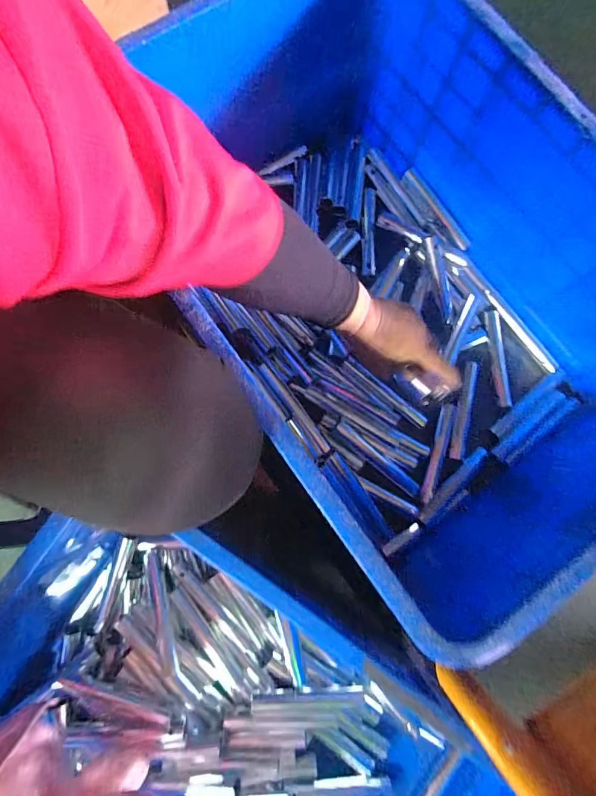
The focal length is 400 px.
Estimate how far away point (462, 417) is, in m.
0.552
